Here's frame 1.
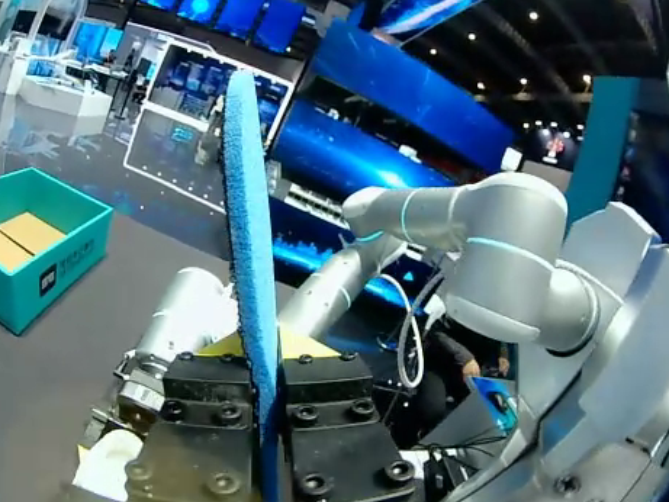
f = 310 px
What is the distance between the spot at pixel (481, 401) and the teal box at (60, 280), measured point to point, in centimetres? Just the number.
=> 130
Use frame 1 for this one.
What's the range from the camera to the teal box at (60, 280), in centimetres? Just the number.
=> 42
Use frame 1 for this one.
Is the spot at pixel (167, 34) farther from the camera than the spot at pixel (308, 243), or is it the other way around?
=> spot at pixel (167, 34)
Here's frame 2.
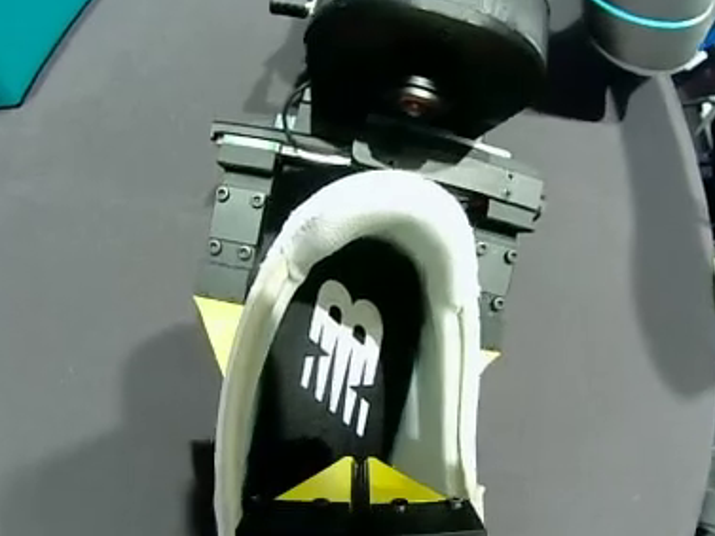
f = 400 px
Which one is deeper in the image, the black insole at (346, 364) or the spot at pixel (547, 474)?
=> spot at pixel (547, 474)
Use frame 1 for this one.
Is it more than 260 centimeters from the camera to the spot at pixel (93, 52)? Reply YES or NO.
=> YES.
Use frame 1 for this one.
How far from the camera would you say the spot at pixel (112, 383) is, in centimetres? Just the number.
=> 38
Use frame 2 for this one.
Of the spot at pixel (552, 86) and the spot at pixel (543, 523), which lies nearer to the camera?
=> spot at pixel (543, 523)
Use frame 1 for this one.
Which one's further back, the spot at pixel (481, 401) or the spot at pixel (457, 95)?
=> spot at pixel (457, 95)
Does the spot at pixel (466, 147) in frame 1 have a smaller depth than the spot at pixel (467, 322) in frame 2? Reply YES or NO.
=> NO.
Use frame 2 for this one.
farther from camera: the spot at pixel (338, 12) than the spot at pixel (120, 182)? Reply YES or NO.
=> NO.
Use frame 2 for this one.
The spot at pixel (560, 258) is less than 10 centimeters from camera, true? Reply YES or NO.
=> NO.
